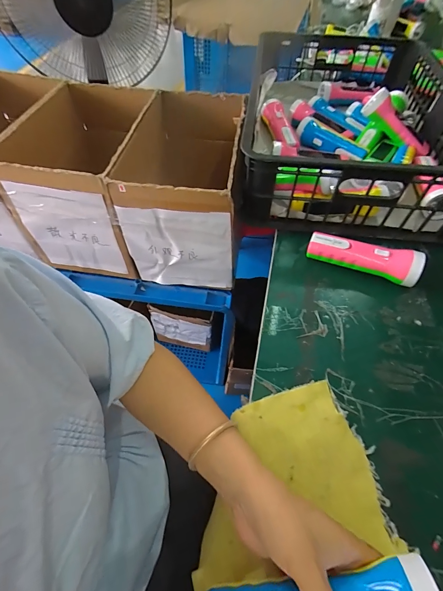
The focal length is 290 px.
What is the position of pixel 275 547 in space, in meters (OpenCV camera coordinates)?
(0.038, 0.178, 0.201)

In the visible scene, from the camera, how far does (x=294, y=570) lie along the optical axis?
0.190 metres

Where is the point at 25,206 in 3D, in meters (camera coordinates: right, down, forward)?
(-0.363, -0.166, 0.529)

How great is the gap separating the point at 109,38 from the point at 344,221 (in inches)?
28.95

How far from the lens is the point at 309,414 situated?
1.105 ft

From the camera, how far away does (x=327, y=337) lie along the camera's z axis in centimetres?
39.5

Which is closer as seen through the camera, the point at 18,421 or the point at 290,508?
the point at 18,421

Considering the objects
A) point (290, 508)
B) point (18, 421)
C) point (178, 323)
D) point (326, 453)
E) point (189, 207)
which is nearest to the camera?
point (18, 421)

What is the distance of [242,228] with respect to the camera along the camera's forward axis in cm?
137.0

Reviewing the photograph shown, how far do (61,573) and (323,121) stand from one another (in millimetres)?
846

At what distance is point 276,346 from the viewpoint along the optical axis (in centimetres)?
39.1

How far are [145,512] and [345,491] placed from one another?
24.2 cm

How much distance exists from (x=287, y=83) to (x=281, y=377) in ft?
2.681

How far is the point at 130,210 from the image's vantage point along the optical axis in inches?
19.65

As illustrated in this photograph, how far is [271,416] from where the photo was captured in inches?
13.27

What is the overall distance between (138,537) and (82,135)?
2.863 feet

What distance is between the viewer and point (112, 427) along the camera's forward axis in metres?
0.362

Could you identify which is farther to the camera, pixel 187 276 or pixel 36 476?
pixel 187 276

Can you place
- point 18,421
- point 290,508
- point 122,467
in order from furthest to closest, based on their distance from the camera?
point 122,467 → point 290,508 → point 18,421

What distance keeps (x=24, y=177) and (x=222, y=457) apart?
0.533 m

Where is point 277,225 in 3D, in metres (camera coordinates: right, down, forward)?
(0.102, -0.128, 0.518)

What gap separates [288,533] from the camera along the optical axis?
0.669ft
